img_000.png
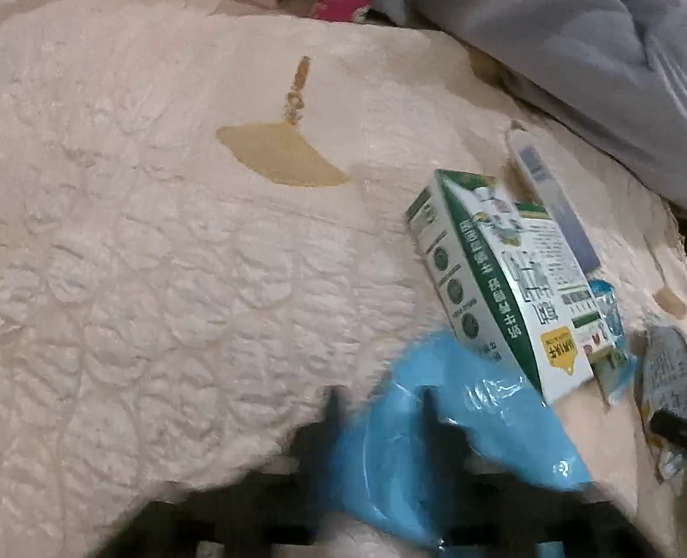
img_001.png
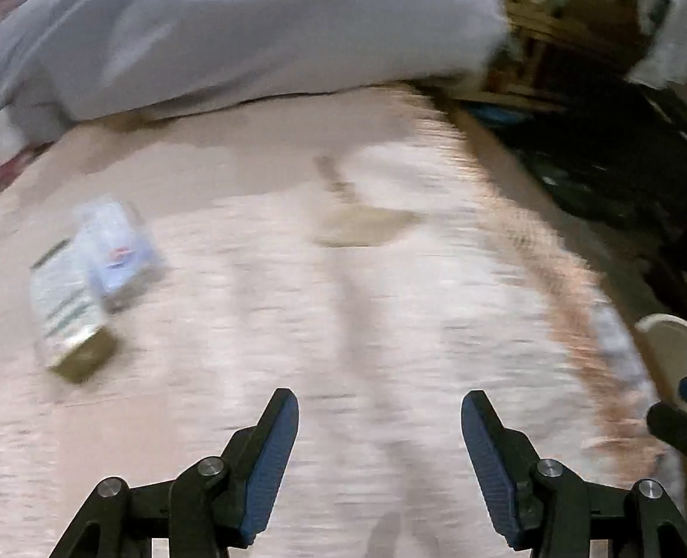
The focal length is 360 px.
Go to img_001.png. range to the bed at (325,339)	208 millimetres
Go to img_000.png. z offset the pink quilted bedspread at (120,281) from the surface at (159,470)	26 millimetres
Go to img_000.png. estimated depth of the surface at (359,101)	223 millimetres
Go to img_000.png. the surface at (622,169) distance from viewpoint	298 millimetres
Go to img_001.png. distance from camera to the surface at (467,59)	280 millimetres
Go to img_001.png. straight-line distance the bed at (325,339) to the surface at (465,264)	105 millimetres
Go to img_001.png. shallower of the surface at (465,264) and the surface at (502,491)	the surface at (502,491)
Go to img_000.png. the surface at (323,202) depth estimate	174 millimetres
